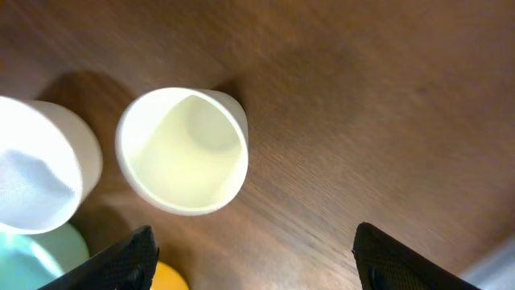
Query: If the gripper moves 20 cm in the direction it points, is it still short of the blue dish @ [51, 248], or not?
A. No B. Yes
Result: A. No
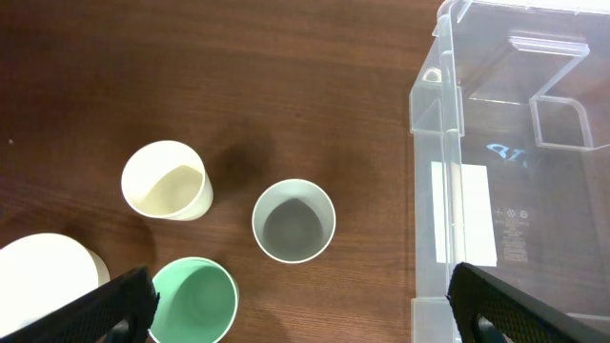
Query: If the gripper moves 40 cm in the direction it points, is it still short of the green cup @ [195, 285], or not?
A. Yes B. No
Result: B. No
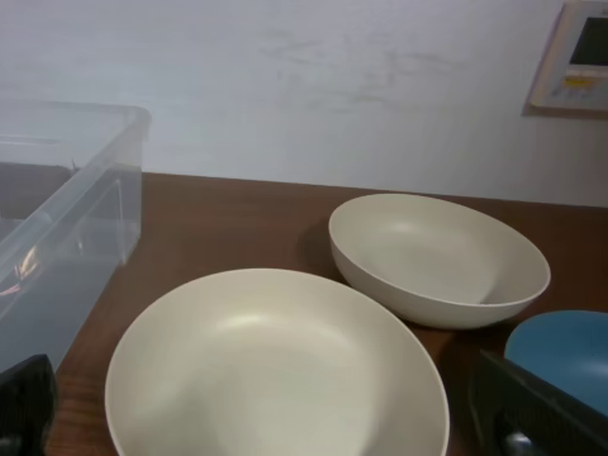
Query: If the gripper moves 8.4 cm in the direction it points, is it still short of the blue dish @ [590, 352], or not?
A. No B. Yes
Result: B. Yes
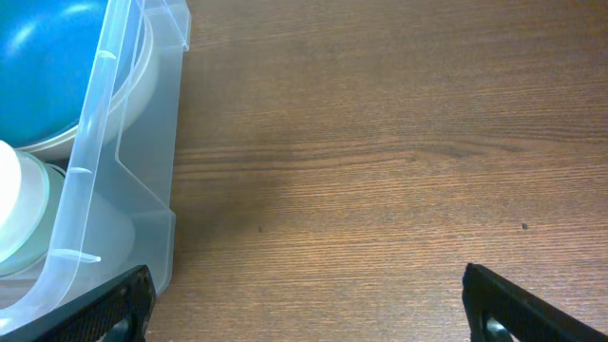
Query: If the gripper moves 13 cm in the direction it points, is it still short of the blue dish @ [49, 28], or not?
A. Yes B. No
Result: A. Yes
